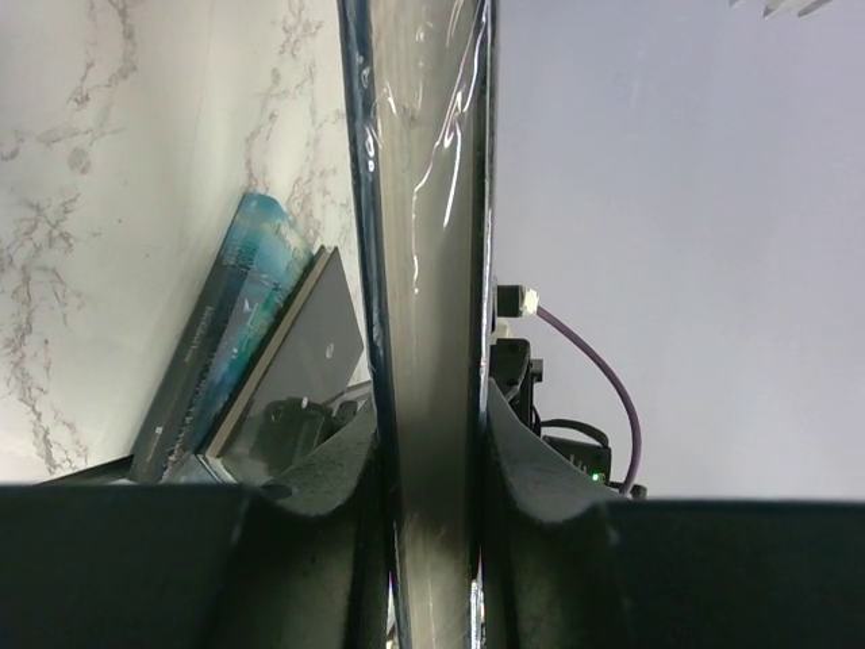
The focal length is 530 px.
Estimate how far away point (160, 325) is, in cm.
33.7
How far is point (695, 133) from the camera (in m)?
0.790
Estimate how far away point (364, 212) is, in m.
0.079
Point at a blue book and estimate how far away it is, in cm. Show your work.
Pixel: (262, 257)
Endpoints: (184, 331), (249, 361)
Apparent size = √((249 - 184)² + (361 - 331)²) = 72 px
True size ≈ 5.1 cm
Distance = focal length × true size / apparent size = 530 × 5.1 / 72 = 37.5 cm
